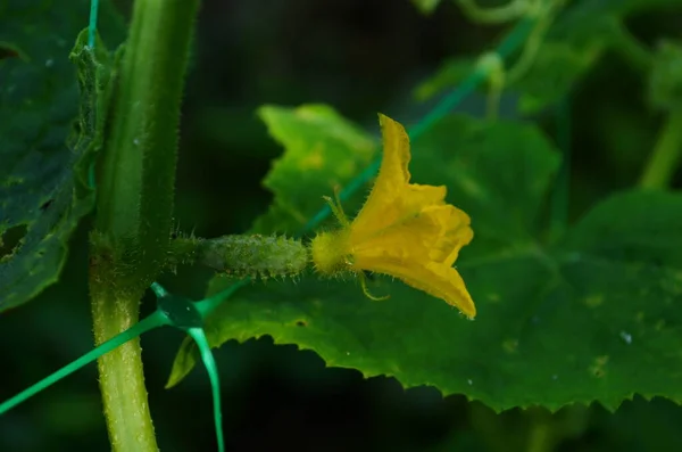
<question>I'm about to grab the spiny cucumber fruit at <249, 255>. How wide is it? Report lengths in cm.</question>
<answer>Roughly 0.7 cm.</answer>
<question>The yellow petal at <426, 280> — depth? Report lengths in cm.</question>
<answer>Roughly 25.6 cm.</answer>
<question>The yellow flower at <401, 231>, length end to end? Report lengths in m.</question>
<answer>Roughly 0.039 m.</answer>
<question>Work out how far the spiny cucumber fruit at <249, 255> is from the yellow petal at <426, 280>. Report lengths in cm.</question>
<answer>Roughly 3.4 cm.</answer>
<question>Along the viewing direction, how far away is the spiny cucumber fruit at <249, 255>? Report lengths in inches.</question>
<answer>Roughly 10.4 in.</answer>
